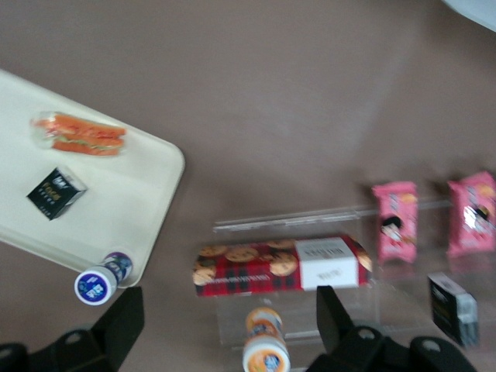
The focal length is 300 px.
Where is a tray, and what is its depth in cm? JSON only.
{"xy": [119, 215], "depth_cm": 50.1}
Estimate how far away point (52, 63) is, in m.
0.47
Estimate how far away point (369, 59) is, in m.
0.46
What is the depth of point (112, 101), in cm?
47.9
